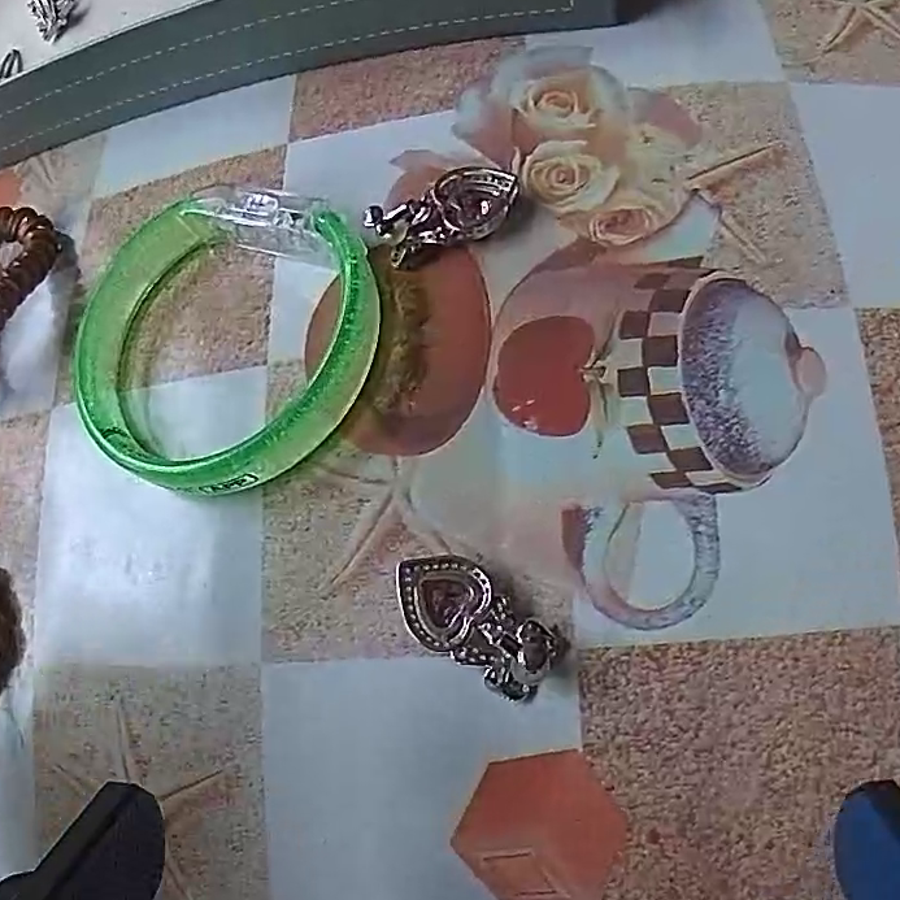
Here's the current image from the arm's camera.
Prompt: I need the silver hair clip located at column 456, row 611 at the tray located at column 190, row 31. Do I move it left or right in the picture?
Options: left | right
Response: left

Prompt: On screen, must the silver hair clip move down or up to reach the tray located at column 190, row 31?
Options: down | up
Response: up

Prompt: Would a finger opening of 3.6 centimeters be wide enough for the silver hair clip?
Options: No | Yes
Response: Yes

